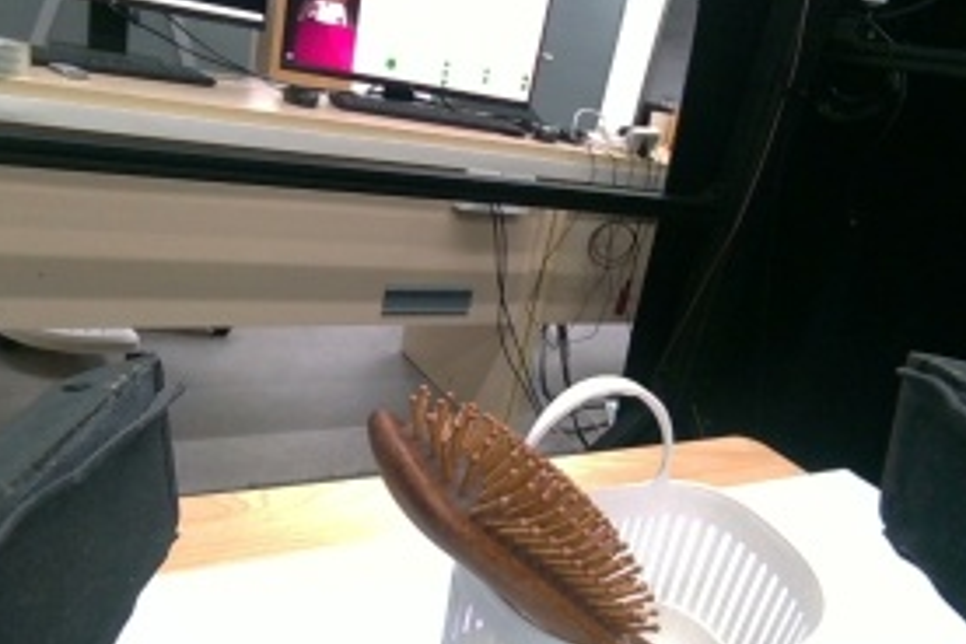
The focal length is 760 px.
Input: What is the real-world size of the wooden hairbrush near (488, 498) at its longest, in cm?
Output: about 12.4 centimeters
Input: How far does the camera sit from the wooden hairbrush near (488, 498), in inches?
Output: about 9.3 inches
